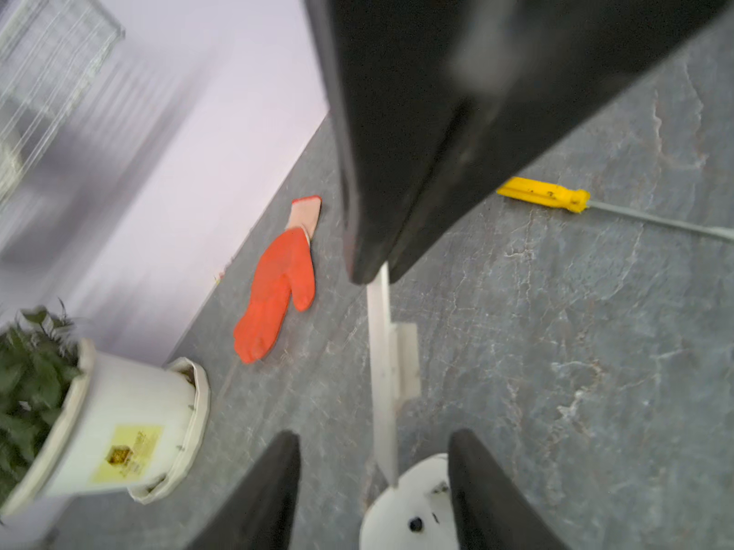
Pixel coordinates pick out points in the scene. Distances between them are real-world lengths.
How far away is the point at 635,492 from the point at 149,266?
2.094 feet

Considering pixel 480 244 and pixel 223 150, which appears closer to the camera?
pixel 480 244

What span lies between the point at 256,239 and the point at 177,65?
256 mm

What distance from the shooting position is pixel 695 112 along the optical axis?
0.21 meters

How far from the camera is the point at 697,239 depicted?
18.6cm

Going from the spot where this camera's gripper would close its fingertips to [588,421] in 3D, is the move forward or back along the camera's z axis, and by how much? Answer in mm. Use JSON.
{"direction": "forward", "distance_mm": 89}

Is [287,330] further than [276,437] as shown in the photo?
Yes

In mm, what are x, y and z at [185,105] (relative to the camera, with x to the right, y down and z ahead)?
(-275, -240, 467)

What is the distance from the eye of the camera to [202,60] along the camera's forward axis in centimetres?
45.7

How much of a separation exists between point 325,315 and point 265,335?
0.09 m

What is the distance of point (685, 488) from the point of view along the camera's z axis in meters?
0.15

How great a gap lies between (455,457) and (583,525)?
0.483 feet

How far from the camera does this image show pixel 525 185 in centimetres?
24.8

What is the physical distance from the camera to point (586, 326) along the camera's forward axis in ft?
0.67

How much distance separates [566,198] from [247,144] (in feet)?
1.62

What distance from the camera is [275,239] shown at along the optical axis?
49.0 cm

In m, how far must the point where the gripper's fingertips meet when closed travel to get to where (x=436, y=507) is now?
0.12

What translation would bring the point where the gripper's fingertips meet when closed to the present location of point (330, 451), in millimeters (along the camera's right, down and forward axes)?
(-33, 100, 186)

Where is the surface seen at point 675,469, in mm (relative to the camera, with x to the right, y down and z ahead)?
(158, 93, 158)

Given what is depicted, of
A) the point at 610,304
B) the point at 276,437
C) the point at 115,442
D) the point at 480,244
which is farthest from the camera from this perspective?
the point at 115,442

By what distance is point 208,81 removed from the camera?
0.47m

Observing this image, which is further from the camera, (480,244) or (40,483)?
(40,483)

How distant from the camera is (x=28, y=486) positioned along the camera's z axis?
313 mm

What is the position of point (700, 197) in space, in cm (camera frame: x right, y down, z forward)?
(21.1, -4.6, 19.3)

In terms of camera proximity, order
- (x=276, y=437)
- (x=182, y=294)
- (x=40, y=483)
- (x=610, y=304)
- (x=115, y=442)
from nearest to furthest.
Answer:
(x=276, y=437) → (x=610, y=304) → (x=40, y=483) → (x=115, y=442) → (x=182, y=294)

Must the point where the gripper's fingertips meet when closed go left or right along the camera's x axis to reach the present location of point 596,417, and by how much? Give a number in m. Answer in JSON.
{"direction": "right", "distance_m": 0.136}

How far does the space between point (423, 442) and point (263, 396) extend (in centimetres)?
20.8
